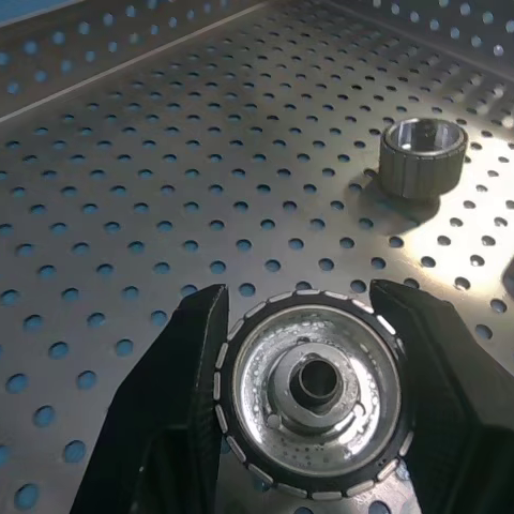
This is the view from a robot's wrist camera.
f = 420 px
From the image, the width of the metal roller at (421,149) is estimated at 3.4 centimetres.
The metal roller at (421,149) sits 18.8 centimetres from the camera.
